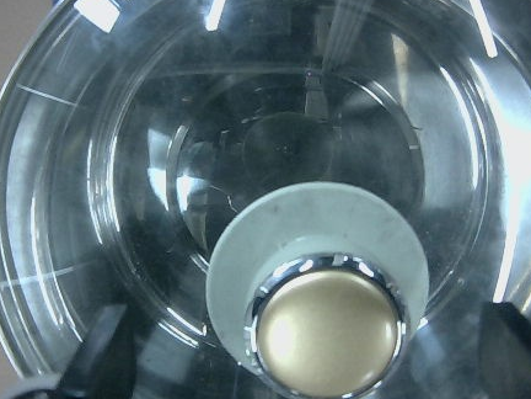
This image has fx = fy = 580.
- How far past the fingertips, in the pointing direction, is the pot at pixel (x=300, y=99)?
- 14.9 cm in the pointing direction.
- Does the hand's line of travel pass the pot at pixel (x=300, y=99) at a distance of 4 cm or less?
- no
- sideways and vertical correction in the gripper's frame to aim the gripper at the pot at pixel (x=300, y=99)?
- Go 0.4 cm right and 5.1 cm up.
